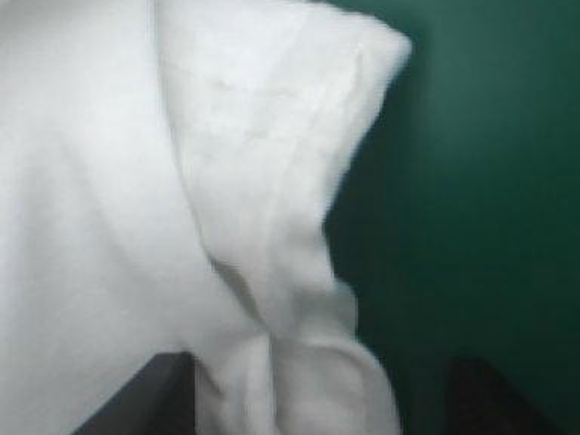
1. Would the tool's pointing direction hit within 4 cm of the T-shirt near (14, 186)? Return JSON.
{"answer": false}
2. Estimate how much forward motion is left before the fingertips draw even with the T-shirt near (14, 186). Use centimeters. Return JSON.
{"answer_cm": 0.6}
